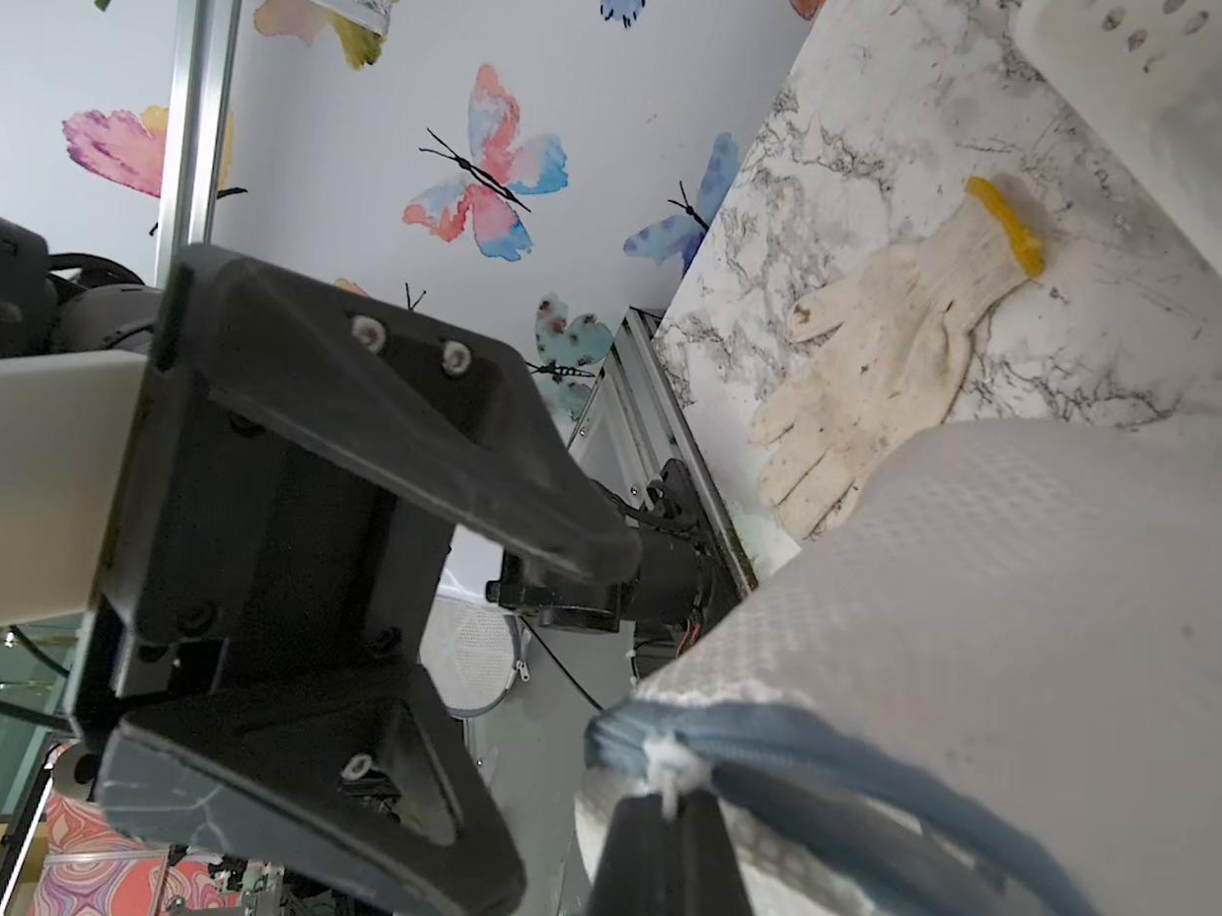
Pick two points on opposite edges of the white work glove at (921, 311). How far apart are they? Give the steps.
Actual size ≈ 19.9 cm
Edge pixels: (764, 465), (1018, 217)
Size in the image = √((1018 - 764)² + (465 - 217)²) = 355 px
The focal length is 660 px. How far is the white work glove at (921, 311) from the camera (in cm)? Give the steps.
Depth = focal length · actual size / size in the image = 660 · 19.9 / 355 = 37.0 cm
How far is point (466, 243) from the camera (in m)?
0.62
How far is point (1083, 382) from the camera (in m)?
0.28
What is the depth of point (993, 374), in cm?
32.1
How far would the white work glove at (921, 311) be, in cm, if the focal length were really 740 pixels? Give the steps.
Depth = focal length · actual size / size in the image = 740 · 19.9 / 355 = 41.5 cm
